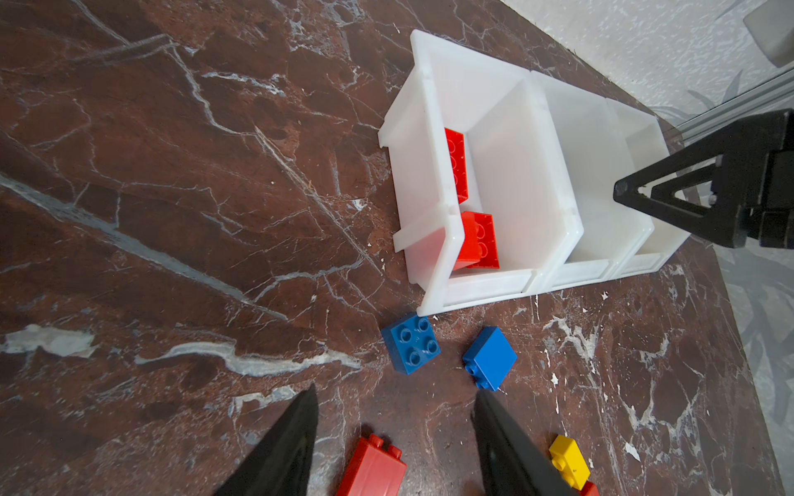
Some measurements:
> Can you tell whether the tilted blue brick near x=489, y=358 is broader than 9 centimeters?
No
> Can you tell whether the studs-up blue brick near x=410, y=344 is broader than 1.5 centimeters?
Yes
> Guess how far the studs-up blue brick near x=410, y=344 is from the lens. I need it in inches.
About 8 inches
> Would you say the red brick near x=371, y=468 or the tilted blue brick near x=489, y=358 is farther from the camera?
The tilted blue brick
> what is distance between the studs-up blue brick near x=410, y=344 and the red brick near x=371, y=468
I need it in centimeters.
About 7 centimeters
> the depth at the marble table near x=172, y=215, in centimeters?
About 17 centimeters
